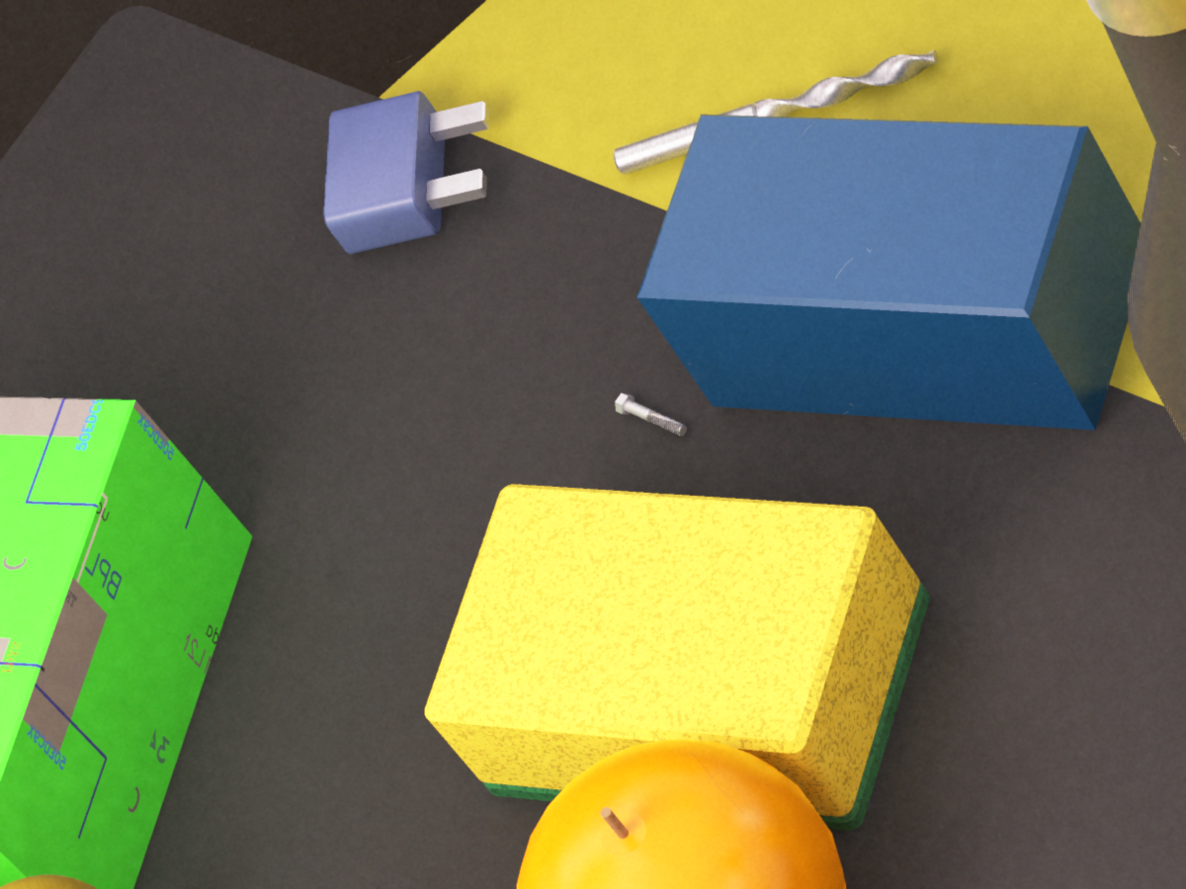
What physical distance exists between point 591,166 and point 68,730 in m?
0.211

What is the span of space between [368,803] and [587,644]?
85 mm

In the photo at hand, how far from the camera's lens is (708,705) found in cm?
114.7

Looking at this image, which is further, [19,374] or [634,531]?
[19,374]

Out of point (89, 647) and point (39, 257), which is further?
point (39, 257)

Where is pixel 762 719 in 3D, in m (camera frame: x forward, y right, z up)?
(1.139, 0.038, -0.062)

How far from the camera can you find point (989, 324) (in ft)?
3.823

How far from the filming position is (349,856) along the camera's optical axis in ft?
3.988

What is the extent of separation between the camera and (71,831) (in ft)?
3.970

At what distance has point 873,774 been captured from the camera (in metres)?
1.165

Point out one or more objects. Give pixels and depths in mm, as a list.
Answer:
- sponge [679, 639]: 1160 mm
- bolt [647, 414]: 1247 mm

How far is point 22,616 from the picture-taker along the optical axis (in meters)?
1.206

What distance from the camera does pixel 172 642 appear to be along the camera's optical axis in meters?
1.248

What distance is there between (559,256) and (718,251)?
9.7 cm

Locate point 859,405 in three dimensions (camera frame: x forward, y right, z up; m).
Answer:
(1.220, 0.064, 0.009)

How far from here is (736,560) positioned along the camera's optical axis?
3.824 feet

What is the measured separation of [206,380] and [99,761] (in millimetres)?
135

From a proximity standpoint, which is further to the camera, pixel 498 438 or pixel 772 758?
pixel 498 438
